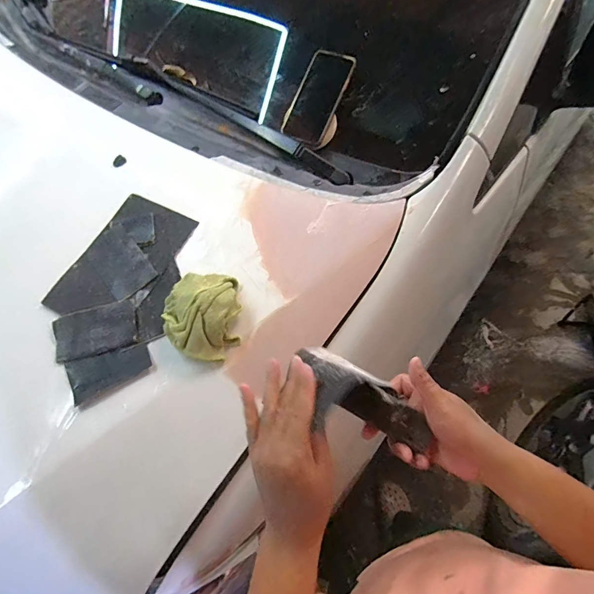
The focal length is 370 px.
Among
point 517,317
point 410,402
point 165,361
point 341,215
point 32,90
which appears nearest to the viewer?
point 410,402

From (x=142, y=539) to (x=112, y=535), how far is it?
3.9 cm

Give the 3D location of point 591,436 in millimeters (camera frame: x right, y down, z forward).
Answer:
(896, 424, 1124)

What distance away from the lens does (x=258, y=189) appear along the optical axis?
24.57 inches

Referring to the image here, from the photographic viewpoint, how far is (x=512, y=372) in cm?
171.1

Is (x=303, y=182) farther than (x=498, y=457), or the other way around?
(x=303, y=182)

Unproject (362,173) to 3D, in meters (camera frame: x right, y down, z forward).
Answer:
(0.117, -0.223, 0.669)

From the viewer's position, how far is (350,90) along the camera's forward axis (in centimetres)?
66.2

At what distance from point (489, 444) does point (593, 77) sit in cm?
80.2

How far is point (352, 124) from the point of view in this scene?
0.67 metres

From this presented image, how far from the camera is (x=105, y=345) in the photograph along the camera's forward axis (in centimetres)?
53.1

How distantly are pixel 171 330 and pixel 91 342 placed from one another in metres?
0.13

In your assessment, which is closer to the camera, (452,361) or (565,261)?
(452,361)

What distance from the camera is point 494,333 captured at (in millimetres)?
1869

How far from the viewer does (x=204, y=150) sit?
0.68m

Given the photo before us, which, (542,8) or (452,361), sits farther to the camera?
(452,361)

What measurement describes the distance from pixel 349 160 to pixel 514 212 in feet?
1.57

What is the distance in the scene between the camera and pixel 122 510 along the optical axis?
0.49 meters

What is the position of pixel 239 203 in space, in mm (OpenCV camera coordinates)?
(-96, -156, 618)

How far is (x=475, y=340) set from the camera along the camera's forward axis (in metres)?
1.90

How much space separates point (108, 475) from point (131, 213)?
0.40 metres

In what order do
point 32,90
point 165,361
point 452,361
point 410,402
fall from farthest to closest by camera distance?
point 452,361, point 32,90, point 165,361, point 410,402

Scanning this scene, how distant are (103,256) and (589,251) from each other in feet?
9.05
